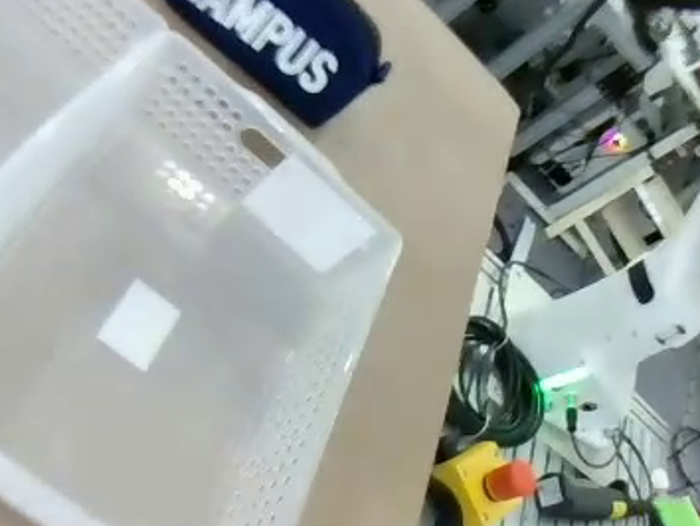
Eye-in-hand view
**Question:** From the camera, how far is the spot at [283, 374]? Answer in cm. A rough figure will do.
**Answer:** Approx. 47 centimeters.

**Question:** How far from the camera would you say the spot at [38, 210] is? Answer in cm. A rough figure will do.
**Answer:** Approx. 40 centimeters.

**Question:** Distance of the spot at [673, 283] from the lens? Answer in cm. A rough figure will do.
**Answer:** Approx. 73 centimeters.

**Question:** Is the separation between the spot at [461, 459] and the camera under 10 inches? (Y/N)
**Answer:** N.

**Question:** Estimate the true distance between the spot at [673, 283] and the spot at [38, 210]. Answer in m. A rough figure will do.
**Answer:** Approx. 0.63 meters.

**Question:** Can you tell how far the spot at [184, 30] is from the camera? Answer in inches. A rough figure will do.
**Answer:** Approx. 22 inches.

